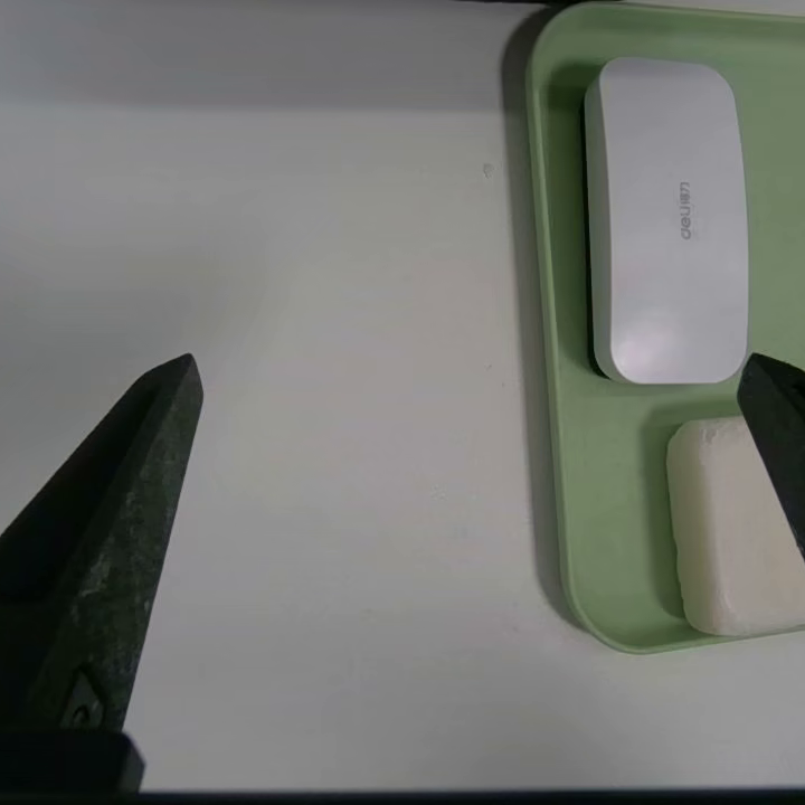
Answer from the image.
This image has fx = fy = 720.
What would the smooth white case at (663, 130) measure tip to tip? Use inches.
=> 5.1
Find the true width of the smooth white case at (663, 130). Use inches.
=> 2.5
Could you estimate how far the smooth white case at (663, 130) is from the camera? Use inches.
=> 11.1
